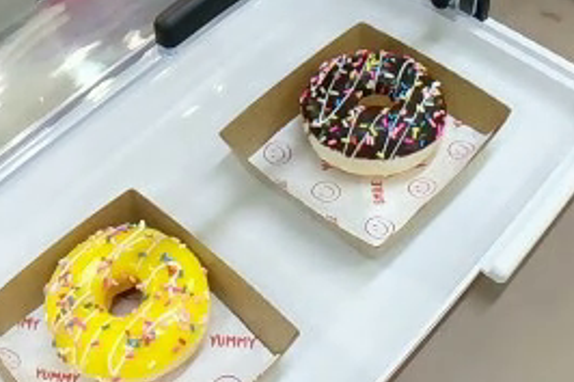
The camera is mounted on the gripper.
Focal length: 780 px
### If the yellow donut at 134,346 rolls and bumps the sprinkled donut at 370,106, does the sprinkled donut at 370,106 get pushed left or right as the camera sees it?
right

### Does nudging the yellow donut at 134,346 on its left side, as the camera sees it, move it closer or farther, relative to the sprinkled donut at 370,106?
closer

